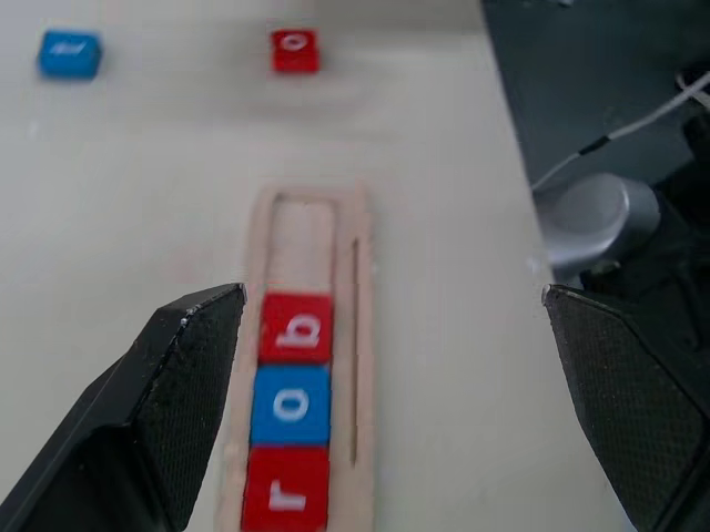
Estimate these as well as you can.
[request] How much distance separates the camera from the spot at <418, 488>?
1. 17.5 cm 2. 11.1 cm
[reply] 1
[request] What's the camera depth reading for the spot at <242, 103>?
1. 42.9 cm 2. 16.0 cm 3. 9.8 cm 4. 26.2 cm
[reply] 4
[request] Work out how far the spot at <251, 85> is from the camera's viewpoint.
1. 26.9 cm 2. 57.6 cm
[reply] 1
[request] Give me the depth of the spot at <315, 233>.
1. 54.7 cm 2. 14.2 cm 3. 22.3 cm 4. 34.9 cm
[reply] 3
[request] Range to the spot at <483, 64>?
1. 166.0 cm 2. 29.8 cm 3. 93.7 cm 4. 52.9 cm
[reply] 2
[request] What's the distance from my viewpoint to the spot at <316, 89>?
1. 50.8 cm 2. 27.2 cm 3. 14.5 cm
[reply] 2
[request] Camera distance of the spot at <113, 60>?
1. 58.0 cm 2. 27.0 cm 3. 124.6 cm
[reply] 2
